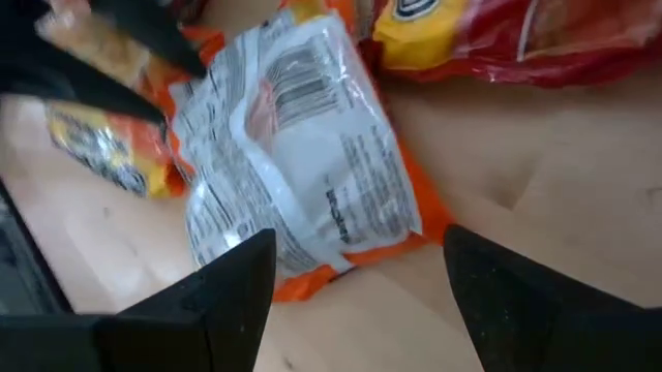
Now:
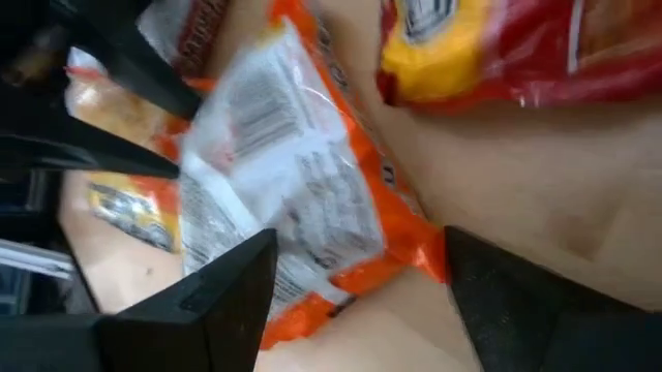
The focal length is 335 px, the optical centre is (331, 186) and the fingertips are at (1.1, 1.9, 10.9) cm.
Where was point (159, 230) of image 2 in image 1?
[132, 174]
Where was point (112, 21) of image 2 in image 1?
out of view
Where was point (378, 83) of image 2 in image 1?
[364, 48]
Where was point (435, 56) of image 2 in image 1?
[418, 35]
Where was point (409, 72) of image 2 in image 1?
[395, 45]
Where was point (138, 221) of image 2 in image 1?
[109, 160]
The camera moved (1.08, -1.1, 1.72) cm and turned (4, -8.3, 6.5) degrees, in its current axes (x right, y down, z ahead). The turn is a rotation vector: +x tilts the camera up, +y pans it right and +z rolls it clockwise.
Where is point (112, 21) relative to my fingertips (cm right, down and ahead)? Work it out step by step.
In image 1: out of view, so can't triangulate
Depth by eye ≈ 16.2 cm
Right of the camera ≈ -10.8 cm
Down from the camera ≈ -8.1 cm
Offset = (right, down, depth) − fingertips = (-10.8, -8.1, 16.2) − (1.1, 1.9, 10.9) = (-11.9, -10.0, 5.3) cm
Would closing now pinch that exact spot? no
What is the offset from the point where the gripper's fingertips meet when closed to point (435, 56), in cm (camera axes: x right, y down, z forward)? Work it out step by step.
In image 1: (418, 35)
Lens distortion: small
Corrected for the turn = (418, 35) rotated by (-4, 8.3, -6.5) degrees = (452, 45)
Disparity in x = 452 − 435 = 17 px
Pixels from centre = 452 − 331 = 121 px
Depth = (focal length × move right − pixels from centre × move ahead) ÷ disparity = (335 × 1.08 − 121 × 1.72) ÷ 17 = (361.8 − 208.12) ÷ 17 = 153.68 ÷ 17 = 9.0 cm
Right of the camera = (x − centre x) × depth ÷ focal length = (435 − 331) × 9.0 ÷ 335 = 2.8 cm
Down from the camera = (y − centre y) × depth ÷ focal length = (56 − 186) × 9.0 ÷ 335 = -3.5 cm
Offset = (right, down, depth) − fingertips = (2.8, -3.5, 9.0) − (1.1, 1.9, 10.9) = (1.7, -5.4, -1.9) cm
Would closing now pinch that exact spot? no
